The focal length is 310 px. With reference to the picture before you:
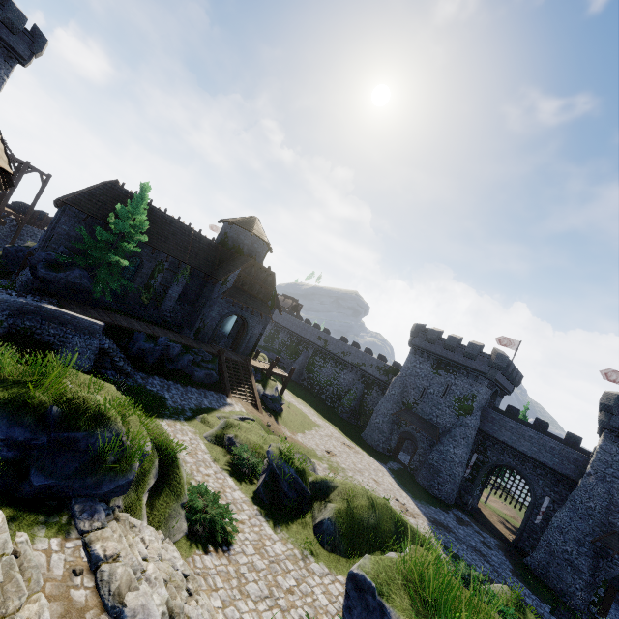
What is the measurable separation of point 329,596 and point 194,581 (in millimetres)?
4392

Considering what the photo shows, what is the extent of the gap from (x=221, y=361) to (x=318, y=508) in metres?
16.0

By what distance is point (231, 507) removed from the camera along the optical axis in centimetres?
1144

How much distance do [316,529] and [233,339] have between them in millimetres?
22801

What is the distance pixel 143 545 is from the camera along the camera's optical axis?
654cm

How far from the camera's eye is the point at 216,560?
860cm

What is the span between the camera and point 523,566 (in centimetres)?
2684

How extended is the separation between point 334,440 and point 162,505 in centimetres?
2701

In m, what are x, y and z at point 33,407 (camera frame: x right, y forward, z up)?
(-5.47, 6.13, -1.95)

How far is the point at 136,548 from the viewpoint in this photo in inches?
243

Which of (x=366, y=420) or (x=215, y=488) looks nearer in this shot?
(x=215, y=488)

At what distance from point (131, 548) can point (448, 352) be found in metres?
38.0

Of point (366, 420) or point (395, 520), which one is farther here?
point (366, 420)

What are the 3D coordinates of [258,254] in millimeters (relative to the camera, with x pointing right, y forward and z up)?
(-5517, 33625, 5937)

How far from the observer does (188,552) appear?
8188mm

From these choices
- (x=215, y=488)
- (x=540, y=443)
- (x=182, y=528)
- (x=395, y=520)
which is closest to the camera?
(x=182, y=528)

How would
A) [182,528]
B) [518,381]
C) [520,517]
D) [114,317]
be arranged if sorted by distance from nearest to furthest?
[182,528] → [114,317] → [518,381] → [520,517]

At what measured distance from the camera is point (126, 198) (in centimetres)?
2522

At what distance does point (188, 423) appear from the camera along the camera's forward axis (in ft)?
55.8

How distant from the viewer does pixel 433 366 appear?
3906 cm

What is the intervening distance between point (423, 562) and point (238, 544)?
7.41 meters

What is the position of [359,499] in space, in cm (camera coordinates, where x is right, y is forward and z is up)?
(223, 1384, -850)
